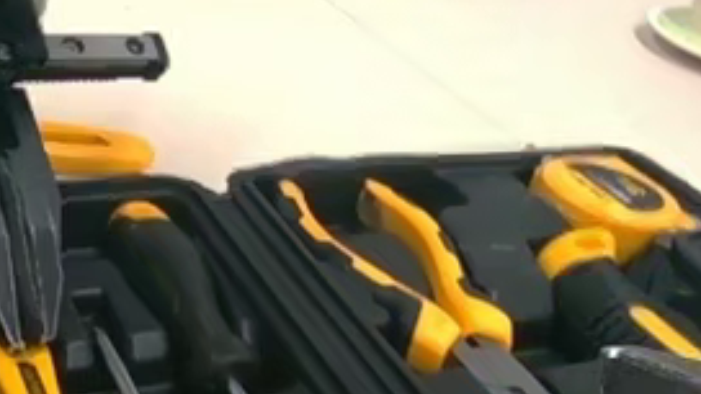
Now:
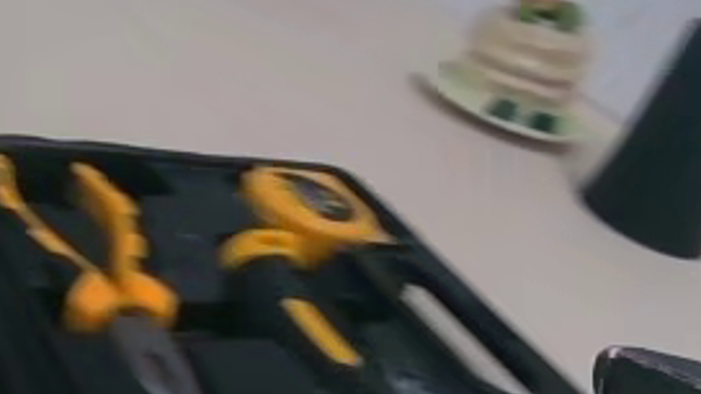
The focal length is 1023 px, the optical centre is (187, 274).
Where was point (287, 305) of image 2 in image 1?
[630, 314]
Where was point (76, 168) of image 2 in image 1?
[369, 187]
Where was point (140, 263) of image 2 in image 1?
[462, 285]
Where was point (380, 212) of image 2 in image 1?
[682, 194]
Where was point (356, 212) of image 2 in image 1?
[660, 197]
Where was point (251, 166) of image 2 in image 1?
[539, 159]
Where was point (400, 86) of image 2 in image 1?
[627, 41]
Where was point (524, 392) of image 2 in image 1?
out of view
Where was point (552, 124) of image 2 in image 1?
out of view
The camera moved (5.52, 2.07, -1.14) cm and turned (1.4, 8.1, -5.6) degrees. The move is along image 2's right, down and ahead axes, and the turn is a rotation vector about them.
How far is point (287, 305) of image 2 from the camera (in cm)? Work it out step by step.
In image 1: (630, 314)
Lens distortion: small
Corrected for the turn = (630, 314) rotated by (-1.4, -8.1, 5.6) degrees = (461, 371)
Parallax in x = 461 − 287 = 174 px
Pixels from centre = 461 − 187 = 274 px
Depth = (focal length × move right − pixels from centre × move ahead) / parallax = (1023 × 5.52 − 274 × (-1.14)) / 174 = (5646.96 − (-312.36)) / 174 = 5959.32 / 174 = 34.2 cm
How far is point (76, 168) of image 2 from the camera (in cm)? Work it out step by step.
In image 1: (369, 187)
Lens distortion: small
Corrected for the turn = (369, 187) rotated by (-1.4, -8.1, 5.6) degrees = (229, 224)
Parallax in x = 229 − 76 = 153 px
Pixels from centre = 229 − 187 = 42 px
Depth = (focal length × move right − pixels from centre × move ahead) / parallax = (1023 × 5.52 − 42 × (-1.14)) / 153 = (5646.96 − (-47.88)) / 153 = 5694.84 / 153 = 37.2 cm
